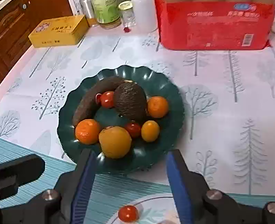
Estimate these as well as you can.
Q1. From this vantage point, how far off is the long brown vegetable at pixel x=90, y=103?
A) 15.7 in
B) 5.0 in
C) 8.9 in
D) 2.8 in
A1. A)

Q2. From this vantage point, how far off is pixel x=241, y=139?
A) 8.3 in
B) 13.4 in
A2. B)

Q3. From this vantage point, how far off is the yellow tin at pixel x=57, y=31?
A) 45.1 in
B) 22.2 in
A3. B)

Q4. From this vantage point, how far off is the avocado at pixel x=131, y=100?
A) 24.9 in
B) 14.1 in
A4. B)

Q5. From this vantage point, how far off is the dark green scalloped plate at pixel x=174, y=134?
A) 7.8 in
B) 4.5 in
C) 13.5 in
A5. C)

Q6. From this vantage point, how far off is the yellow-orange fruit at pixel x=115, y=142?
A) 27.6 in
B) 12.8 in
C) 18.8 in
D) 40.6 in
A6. B)

